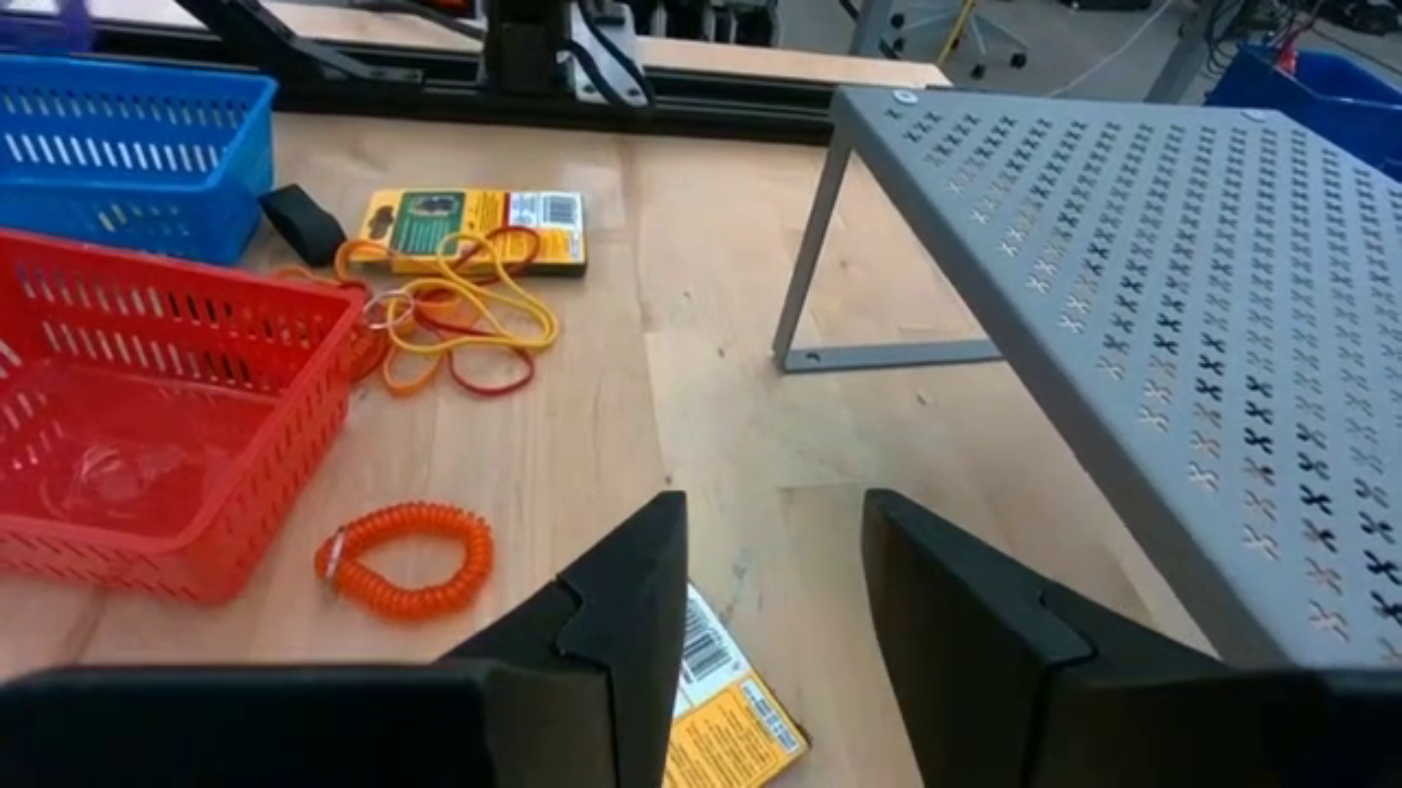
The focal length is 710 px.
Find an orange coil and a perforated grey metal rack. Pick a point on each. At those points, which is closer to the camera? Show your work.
Orange coil: pixel (410, 517), depth ~ 26.0 cm
Perforated grey metal rack: pixel (1162, 241), depth ~ 21.5 cm
Compare the depths: 21.5 < 26.0
Closer to the camera: perforated grey metal rack
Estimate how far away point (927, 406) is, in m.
0.35
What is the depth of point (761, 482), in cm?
30.0
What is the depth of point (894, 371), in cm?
36.2
